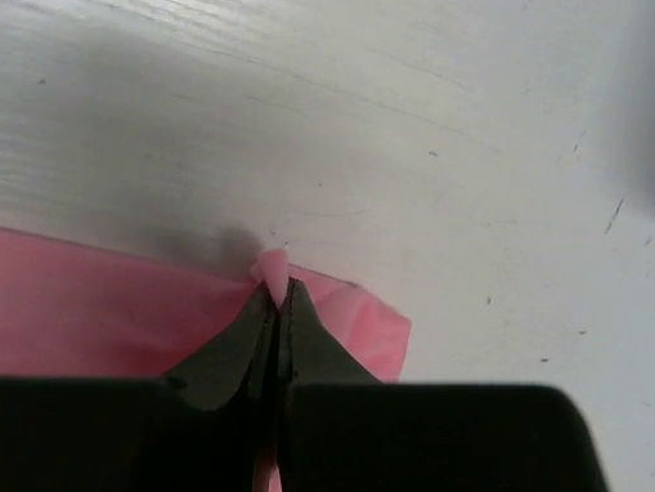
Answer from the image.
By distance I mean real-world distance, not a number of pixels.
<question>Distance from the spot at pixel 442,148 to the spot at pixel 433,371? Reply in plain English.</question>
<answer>Estimated: 90 mm.</answer>
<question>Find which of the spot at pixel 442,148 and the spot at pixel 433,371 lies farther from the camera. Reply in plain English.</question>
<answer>Looks like the spot at pixel 433,371.</answer>
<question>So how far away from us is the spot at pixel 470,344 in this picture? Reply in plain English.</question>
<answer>It's roughly 206 mm from the lens.</answer>
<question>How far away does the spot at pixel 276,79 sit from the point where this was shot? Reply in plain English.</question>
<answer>Depth: 138 mm.</answer>
